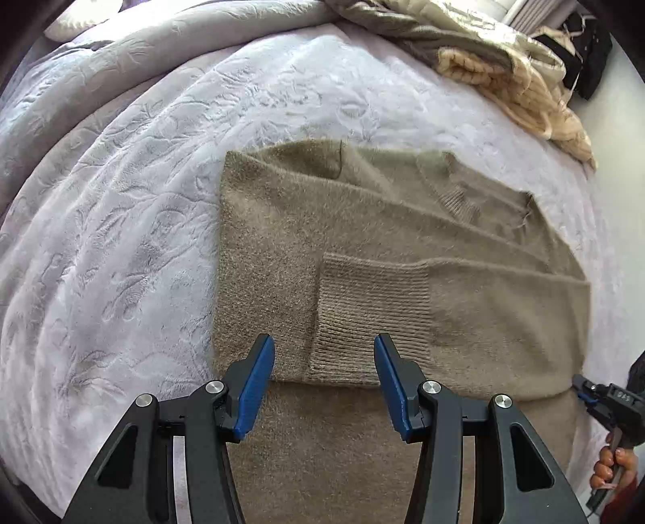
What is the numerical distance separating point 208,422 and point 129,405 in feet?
0.40

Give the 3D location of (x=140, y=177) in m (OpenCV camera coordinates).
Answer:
(-0.152, -0.079, 0.154)

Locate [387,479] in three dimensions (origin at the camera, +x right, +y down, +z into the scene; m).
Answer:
(0.043, 0.137, 0.120)

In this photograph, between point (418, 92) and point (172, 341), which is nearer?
point (172, 341)

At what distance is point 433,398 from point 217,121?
0.820ft

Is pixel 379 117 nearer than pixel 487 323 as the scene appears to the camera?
No

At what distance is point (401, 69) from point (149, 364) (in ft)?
1.47

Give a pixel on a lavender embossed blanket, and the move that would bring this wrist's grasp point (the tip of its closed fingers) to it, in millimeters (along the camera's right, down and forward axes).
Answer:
[121,225], offset (-155, -71, 12)

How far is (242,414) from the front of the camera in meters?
0.07

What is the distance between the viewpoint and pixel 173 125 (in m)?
0.17

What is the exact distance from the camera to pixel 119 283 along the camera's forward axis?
0.13m

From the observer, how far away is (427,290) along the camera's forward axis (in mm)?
169

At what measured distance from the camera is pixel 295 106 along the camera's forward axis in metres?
0.20

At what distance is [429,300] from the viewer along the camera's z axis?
16.7 centimetres

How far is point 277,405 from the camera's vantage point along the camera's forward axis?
130 millimetres

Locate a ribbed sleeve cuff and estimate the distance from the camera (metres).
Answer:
[371,314], 0.158 metres

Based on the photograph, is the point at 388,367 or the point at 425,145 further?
the point at 425,145

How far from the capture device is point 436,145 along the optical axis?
220 mm

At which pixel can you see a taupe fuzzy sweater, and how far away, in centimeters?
(363, 250), 17.1 centimeters

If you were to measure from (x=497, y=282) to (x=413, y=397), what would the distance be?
6.65 inches
